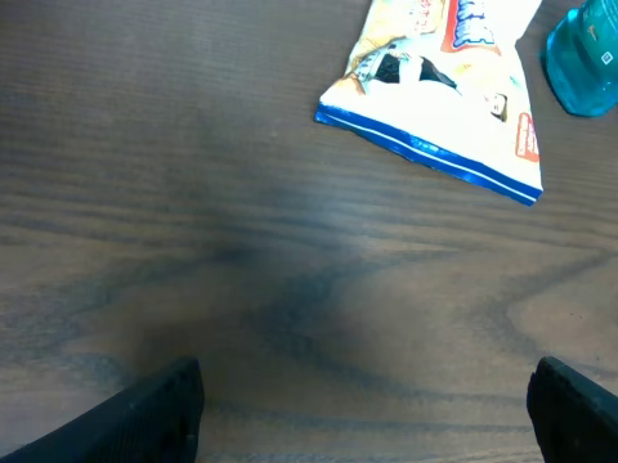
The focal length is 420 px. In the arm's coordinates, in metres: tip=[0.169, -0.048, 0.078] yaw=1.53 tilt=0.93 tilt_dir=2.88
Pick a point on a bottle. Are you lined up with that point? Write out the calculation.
Bottle: at (613, 34)
Spot straight below the gripper: (298, 402)
Offset right in the image ~ 0.170 m
Offset up in the image ~ 0.213 m
Image right, in the arm's axes = (cos(yaw), sin(yaw)) = (cos(1.53), sin(1.53)) = (0.041, 0.999)
Image up, in the arm's axes = (-sin(yaw), cos(yaw)) = (-0.999, 0.041)
Move = offset right * image right + offset up * image up = 0.170 * (0.041, 0.999) + 0.213 * (-0.999, 0.041) = (-0.206, 0.179) m
Goal = tip + move = (0.169, -0.048) + (-0.206, 0.179) = (-0.037, 0.131) m
Distance to move = sqrt((-0.206)**2 + 0.179**2) = 0.273 m
Lined up (within 0.02 m)? 0.273 >= 0.02, so no
